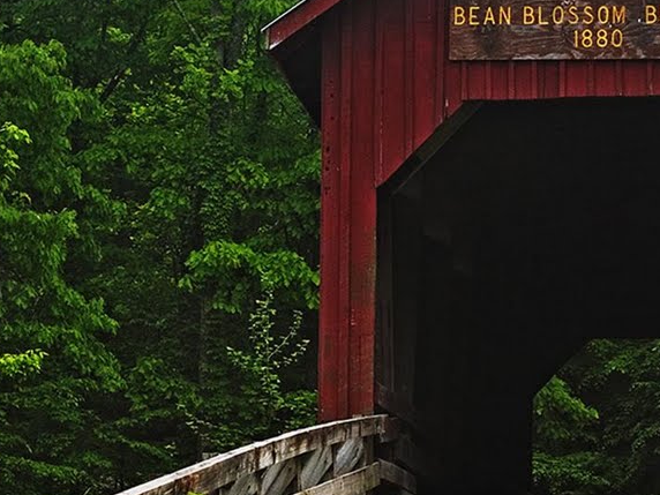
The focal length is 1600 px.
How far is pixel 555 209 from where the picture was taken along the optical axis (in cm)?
1668

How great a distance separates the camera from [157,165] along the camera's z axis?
19.2 m

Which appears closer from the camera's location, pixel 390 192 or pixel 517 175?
pixel 390 192

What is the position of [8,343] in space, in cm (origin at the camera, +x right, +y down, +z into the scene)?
(-352, 106, 1808)

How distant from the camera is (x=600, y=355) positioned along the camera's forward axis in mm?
26640

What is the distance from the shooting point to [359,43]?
11.0 m

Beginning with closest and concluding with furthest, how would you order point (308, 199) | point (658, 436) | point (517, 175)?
point (517, 175) < point (308, 199) < point (658, 436)

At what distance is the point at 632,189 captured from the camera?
53.8 feet

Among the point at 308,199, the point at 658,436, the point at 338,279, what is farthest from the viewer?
the point at 658,436

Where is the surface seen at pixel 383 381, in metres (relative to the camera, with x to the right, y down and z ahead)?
(0.39, 0.97, 11.65)

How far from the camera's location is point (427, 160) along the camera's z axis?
38.3ft

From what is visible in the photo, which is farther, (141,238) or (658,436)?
(658,436)

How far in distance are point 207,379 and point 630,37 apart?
9837 mm

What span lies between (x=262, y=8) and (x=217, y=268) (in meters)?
3.34

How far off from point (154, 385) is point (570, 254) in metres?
5.24

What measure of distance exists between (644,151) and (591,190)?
3.89 feet

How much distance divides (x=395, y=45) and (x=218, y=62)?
9.24 m

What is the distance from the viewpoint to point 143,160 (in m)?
19.5

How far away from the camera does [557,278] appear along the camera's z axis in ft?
57.8

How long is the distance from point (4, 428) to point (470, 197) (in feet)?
20.7

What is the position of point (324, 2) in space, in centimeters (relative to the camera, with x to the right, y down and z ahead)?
(-3, -165, 1090)

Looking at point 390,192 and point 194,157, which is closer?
point 390,192

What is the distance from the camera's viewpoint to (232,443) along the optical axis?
18.4 metres
